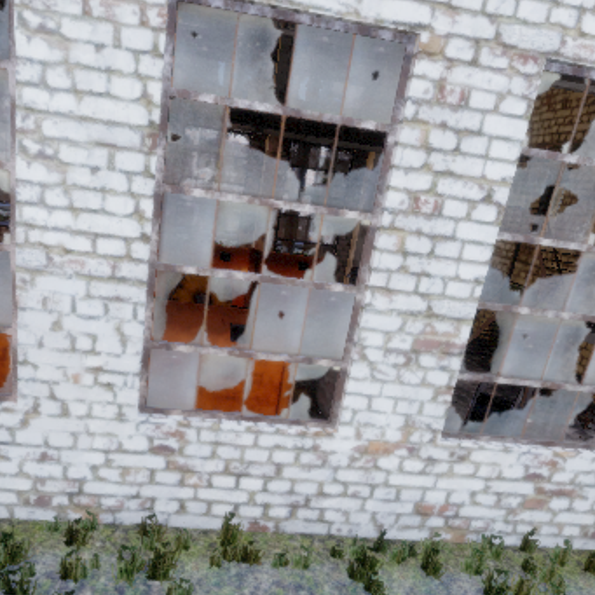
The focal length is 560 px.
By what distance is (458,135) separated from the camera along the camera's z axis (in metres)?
7.51

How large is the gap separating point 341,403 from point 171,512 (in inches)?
118

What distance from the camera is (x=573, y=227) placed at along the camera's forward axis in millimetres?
19305

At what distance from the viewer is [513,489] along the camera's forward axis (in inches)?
348

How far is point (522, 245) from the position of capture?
859 inches

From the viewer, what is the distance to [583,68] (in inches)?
307

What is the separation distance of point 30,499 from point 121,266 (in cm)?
367

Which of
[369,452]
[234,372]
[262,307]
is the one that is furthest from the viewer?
[262,307]

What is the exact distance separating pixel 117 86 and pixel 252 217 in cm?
1882

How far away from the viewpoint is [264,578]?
23.4 ft

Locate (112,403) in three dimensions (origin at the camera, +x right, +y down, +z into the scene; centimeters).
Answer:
(-256, 149, 735)

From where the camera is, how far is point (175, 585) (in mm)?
6442

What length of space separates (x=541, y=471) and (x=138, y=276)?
6857 mm

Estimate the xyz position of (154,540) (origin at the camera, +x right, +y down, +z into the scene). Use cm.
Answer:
(-200, 339, 721)

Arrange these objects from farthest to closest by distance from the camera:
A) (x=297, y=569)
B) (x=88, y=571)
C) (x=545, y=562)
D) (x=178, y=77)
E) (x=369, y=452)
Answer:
(x=178, y=77)
(x=545, y=562)
(x=369, y=452)
(x=297, y=569)
(x=88, y=571)

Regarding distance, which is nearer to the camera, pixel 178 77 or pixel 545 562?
pixel 545 562

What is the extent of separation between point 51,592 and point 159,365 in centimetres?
474

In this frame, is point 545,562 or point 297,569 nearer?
point 297,569

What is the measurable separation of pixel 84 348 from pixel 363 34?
201 inches

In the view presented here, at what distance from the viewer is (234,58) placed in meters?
24.1

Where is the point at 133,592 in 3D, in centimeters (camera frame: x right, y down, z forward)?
(-208, 374, 642)

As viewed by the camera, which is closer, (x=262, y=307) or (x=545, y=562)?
(x=545, y=562)

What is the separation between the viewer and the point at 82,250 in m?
6.91
